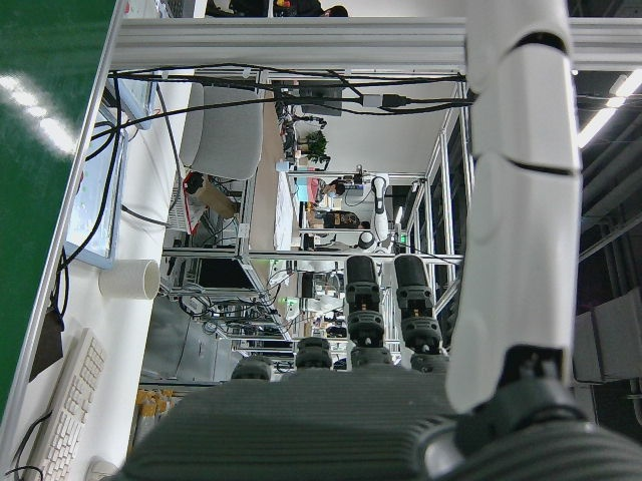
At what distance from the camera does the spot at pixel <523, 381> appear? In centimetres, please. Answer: I'd estimate 8 centimetres.
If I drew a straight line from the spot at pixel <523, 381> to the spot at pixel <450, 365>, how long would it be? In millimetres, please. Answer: The distance is about 18 millimetres.
